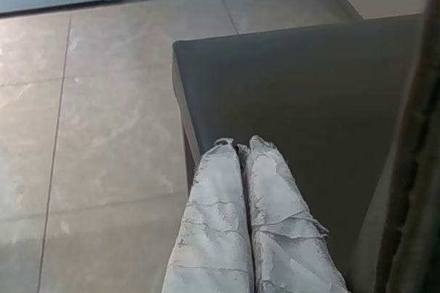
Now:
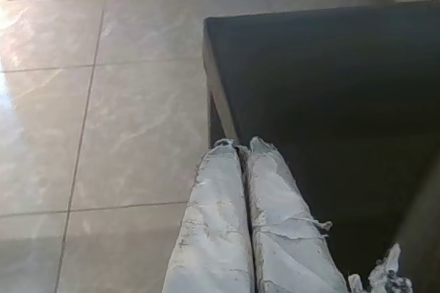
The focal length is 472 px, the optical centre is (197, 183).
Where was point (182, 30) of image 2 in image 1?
[146, 40]
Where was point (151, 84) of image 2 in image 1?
[120, 91]
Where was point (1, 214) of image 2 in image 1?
out of view
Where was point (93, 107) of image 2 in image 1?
[65, 116]
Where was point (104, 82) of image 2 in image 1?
[74, 93]
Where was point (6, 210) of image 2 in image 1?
out of view
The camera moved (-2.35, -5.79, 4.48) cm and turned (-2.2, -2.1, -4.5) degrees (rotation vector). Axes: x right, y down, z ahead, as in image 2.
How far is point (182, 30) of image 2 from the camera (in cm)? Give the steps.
Match in image 1: (146, 40)
Lens distortion: small
Without the rotation = (146, 40) rotated by (2.2, 2.1, 4.5) degrees = (175, 17)
Disparity in y = 17 − 30 = -13 px
Pixels from centre = 17 − 183 = -166 px
Depth = (focal length × move down − pixels from centre × move ahead) ÷ disparity = (472 × (-5.79) − (-166) × 4.48) ÷ (-13) = (-2732.88 − (-743.68)) ÷ (-13) = -1989.2 ÷ (-13) = 153.0 cm
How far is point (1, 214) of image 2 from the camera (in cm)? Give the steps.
Match in image 1: out of view, so can't triangulate
Depth ≈ 103.4 cm
